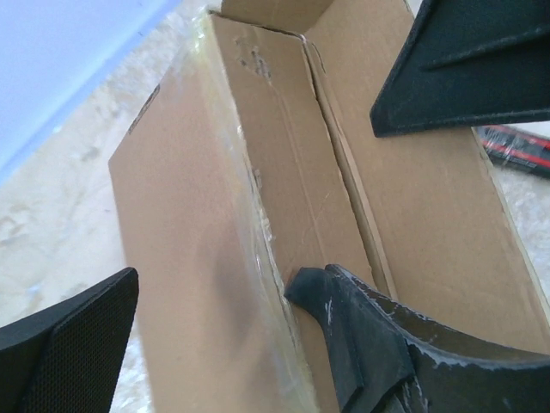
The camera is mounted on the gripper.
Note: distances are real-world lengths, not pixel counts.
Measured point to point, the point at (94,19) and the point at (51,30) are 53 millimeters apart.
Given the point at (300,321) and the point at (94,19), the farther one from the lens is the point at (94,19).
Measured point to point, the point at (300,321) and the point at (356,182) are 73 millimeters apart.
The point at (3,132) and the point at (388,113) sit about 467 millimeters from each other.
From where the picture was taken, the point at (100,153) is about 412 millimeters away.
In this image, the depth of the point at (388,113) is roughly 154 millimeters.
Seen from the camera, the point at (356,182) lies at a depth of 180 millimeters.
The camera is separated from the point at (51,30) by 404 millimeters.
